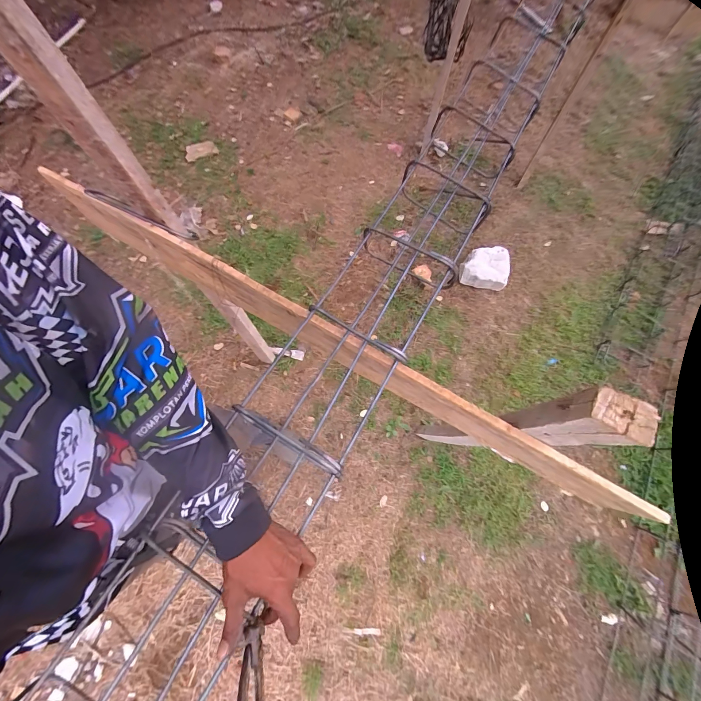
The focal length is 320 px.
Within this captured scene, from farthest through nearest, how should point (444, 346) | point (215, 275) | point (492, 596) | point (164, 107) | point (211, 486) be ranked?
point (164, 107) → point (444, 346) → point (492, 596) → point (215, 275) → point (211, 486)

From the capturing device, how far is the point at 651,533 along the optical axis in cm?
110.5

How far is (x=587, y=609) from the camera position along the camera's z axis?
104.8cm

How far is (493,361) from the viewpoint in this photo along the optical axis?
4.535ft

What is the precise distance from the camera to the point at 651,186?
169.2cm

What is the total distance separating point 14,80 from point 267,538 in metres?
2.755

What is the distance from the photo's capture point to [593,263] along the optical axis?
5.123 ft

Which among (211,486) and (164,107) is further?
(164,107)

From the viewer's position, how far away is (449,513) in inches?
45.03

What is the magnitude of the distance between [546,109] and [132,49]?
97.30 inches

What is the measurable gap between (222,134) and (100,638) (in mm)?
2215

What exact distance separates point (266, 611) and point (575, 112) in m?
2.592

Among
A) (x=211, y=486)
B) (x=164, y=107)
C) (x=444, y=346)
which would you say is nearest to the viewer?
(x=211, y=486)

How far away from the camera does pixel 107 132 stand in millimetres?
459

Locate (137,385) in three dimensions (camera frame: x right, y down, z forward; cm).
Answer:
(-21.3, 3.5, 32.1)

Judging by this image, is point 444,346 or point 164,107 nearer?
point 444,346

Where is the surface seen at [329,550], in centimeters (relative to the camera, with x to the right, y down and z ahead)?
(-7.3, 69.3, 111.5)

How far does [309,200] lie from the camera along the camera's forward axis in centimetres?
163.9

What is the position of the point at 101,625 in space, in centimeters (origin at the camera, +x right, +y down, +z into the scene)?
(-79.5, 87.7, 102.6)

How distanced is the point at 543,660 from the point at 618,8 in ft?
7.147

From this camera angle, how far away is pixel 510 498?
117.3cm

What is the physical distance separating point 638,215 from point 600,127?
1.917ft

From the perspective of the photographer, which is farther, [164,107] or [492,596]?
[164,107]
